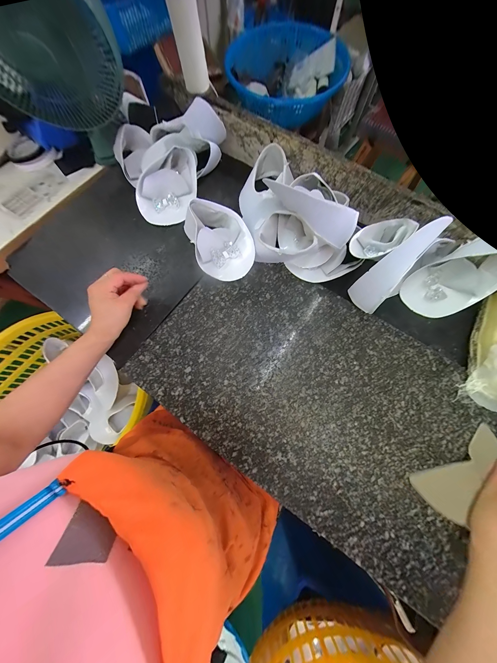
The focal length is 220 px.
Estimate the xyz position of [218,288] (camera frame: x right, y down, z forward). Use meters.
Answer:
(-0.059, -0.083, 0.425)

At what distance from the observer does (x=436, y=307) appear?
1.367 ft

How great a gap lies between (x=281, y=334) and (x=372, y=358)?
0.162 meters

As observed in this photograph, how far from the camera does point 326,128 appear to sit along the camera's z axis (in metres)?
1.104

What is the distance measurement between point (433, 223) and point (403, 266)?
0.062 meters

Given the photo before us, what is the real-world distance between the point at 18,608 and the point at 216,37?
1.912 m

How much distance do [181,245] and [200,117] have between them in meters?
0.234

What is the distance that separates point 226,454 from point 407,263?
0.396 meters

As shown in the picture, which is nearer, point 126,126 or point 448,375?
point 448,375

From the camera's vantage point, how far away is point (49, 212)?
1.675ft

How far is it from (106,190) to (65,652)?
30.12 inches

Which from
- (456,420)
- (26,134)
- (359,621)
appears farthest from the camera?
(26,134)

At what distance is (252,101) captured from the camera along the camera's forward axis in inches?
33.35

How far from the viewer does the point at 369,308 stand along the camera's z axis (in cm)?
38.5

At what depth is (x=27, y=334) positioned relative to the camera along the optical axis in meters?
0.649

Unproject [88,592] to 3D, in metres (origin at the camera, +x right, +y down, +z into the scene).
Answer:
(-0.107, 0.174, 0.146)

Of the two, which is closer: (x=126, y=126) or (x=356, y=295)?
(x=356, y=295)

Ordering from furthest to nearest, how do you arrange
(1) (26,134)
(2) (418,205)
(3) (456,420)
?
(1) (26,134) → (2) (418,205) → (3) (456,420)

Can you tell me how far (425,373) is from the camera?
1.223 feet

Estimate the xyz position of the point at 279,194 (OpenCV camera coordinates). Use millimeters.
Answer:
(54, -238, 381)

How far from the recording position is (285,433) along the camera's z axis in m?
0.348

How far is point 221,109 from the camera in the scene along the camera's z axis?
45.2 centimetres

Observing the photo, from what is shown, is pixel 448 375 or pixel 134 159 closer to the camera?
pixel 448 375
